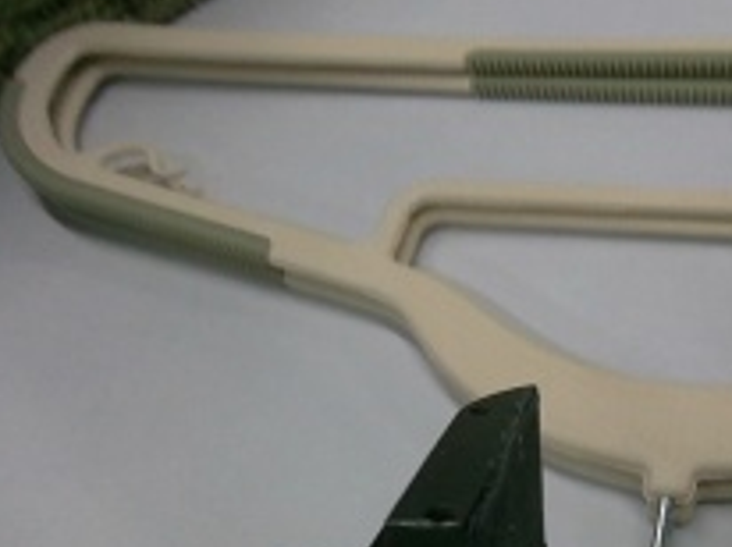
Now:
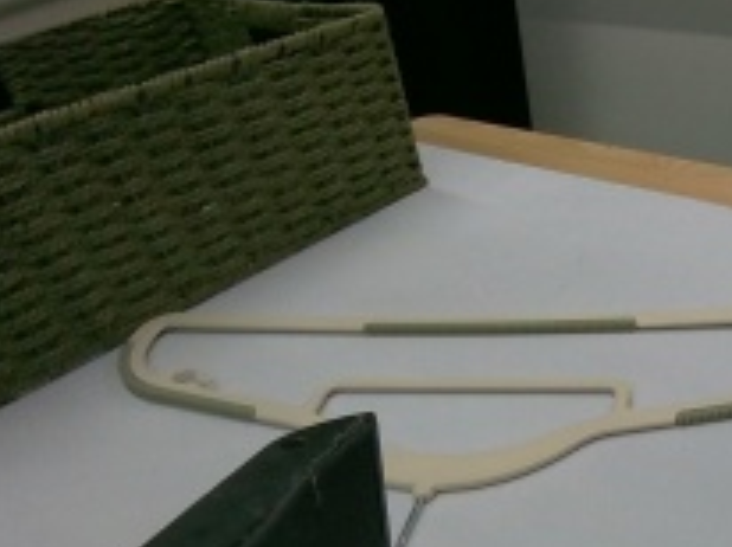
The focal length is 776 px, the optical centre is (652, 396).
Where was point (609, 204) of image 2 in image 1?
out of view
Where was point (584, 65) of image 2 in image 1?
out of view
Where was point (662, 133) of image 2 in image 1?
out of view
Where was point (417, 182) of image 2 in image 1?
out of view
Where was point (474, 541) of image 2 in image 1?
out of view
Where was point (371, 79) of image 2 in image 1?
out of view
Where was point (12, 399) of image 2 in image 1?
out of view
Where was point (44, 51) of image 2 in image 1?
out of view
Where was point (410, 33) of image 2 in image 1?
out of view
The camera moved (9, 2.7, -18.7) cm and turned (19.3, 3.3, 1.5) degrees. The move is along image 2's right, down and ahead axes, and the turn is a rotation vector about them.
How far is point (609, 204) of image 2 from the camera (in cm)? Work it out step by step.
Match in image 1: out of view, so can't triangulate
Estimated depth ≈ 51.2 cm
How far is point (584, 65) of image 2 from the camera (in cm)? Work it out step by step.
Match in image 1: out of view, so can't triangulate
Estimated depth ≈ 174.6 cm
